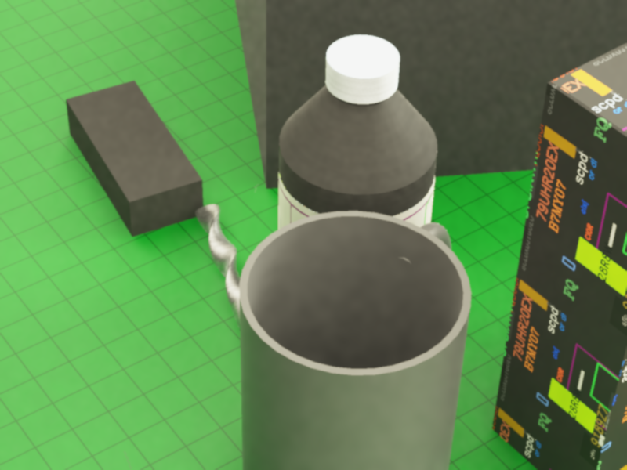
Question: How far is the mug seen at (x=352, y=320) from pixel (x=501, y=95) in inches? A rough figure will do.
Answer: 7 inches.

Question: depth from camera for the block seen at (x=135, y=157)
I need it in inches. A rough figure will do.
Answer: 30 inches.

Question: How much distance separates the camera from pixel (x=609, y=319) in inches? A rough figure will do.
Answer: 22 inches.

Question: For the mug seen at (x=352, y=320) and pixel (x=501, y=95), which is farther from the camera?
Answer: Pixel (x=501, y=95).

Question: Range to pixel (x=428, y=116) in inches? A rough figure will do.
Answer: 30 inches.

